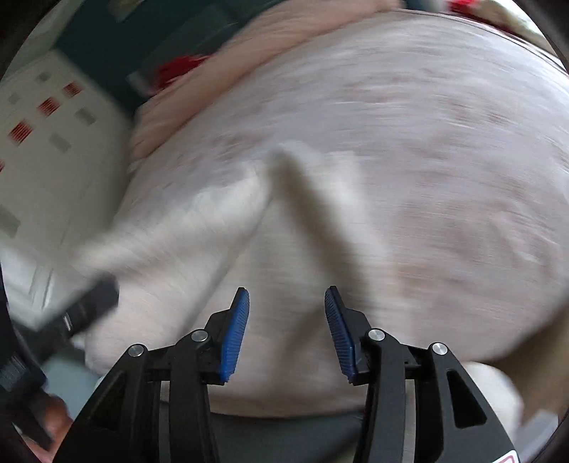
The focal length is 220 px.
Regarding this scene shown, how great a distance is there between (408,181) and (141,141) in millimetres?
1224

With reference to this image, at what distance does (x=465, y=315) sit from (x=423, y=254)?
4.8 centimetres

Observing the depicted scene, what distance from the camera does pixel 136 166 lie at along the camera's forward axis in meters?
0.965

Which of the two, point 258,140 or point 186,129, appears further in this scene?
point 186,129

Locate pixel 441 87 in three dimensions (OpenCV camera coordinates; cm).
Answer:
(19.6, -19.0, 17.1)

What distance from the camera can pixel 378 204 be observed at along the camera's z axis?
0.156m

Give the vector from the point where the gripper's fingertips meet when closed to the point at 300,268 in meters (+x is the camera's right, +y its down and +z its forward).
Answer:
(0.011, -0.016, 0.038)

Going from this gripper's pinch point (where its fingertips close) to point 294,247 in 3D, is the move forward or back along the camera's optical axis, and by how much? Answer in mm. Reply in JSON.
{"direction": "forward", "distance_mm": 48}

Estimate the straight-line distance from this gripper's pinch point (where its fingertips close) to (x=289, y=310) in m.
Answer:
0.030

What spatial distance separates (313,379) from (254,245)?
125mm

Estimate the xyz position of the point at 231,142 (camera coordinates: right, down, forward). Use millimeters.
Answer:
(-98, -182, 375)

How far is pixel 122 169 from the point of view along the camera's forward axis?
1.405 metres

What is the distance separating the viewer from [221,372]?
0.061 meters

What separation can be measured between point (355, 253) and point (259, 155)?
0.689ft

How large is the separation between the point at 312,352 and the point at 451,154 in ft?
0.614

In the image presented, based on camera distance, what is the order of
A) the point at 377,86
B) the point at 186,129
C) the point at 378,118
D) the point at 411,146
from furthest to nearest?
1. the point at 186,129
2. the point at 377,86
3. the point at 378,118
4. the point at 411,146

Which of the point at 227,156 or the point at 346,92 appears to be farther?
the point at 227,156

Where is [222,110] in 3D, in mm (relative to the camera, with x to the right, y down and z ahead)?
(-185, -386, 557)

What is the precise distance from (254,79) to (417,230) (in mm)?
740

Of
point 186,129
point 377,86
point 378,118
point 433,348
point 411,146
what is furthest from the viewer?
point 186,129

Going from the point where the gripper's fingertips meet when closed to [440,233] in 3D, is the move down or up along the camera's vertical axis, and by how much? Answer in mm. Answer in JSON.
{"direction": "up", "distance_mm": 41}

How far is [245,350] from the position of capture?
15.7 centimetres

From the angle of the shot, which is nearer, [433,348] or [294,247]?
[433,348]

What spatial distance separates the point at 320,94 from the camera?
300mm

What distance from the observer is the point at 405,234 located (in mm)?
133

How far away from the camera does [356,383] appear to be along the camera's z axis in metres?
0.064

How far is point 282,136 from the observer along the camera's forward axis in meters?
0.286
